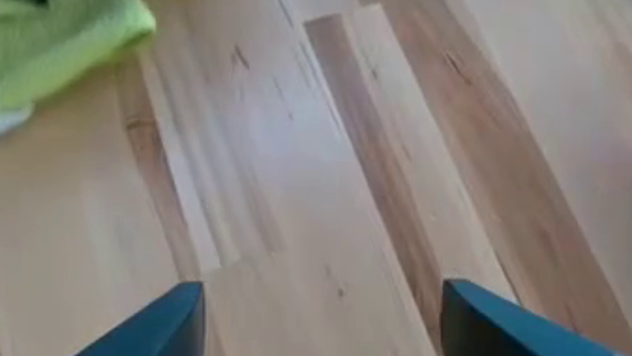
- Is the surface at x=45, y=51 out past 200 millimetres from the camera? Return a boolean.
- true
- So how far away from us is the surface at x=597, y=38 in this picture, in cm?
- 34.7 centimetres
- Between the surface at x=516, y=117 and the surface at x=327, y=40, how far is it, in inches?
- 4.2 inches
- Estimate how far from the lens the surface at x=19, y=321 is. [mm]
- 261 millimetres
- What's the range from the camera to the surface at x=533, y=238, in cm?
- 29.9 centimetres
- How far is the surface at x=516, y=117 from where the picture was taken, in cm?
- 32.4 centimetres
